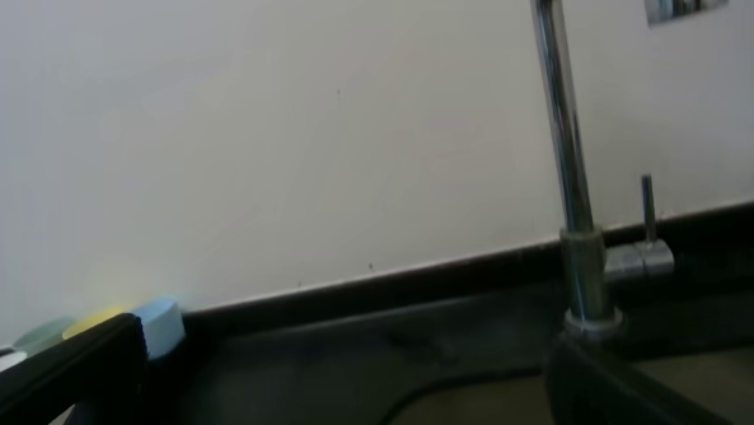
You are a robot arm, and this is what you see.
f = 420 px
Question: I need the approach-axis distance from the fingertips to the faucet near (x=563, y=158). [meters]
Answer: ~0.281 metres.

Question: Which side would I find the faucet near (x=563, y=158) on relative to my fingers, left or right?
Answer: Right.

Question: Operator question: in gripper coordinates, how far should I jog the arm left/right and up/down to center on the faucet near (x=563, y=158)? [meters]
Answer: Right: 0.191 metres and down: 0.067 metres.

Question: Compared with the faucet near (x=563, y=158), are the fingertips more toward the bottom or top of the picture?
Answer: Bottom.

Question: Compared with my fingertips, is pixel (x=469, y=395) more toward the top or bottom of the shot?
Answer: Bottom.

